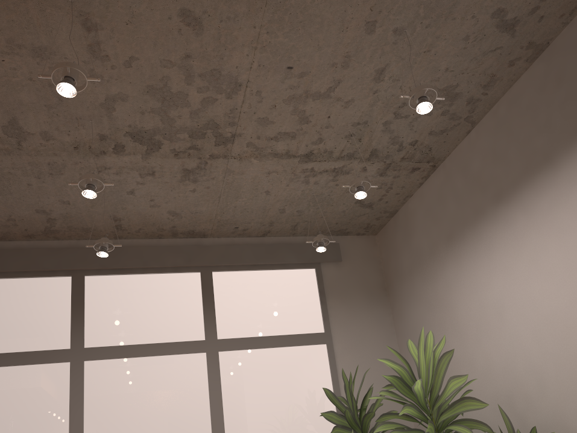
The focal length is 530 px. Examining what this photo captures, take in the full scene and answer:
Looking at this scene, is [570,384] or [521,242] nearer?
[570,384]

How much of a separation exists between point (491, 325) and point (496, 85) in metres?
1.47

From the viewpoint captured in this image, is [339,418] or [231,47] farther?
[339,418]

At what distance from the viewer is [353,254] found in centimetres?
490

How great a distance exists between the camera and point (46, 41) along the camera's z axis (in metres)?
2.50

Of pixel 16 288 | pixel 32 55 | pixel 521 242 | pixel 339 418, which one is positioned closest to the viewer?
pixel 32 55

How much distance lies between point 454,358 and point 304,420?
1.28 m

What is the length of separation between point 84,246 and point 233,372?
1.59 metres

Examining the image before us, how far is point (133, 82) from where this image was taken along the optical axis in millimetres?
2805

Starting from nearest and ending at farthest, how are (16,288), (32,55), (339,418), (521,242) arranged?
(32,55) → (521,242) → (339,418) → (16,288)

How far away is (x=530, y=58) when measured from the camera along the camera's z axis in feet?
9.97

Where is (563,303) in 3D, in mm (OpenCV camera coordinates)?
(1448, 459, 2785)

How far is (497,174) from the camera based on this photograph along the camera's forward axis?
335 centimetres

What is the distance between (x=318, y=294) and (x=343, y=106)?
6.36 ft

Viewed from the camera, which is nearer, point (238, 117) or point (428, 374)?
point (428, 374)

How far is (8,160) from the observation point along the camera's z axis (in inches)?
128

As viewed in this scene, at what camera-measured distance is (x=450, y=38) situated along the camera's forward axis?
111 inches

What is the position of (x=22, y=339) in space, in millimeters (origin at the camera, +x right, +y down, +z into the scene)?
(-1998, 916, 3896)

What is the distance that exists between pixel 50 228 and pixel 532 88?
3.46 m

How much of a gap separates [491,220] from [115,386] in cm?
292

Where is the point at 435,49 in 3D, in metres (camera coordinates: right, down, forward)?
(0.76, -0.86, 2.87)

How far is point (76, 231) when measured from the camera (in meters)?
4.20

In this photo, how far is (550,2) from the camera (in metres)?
2.68
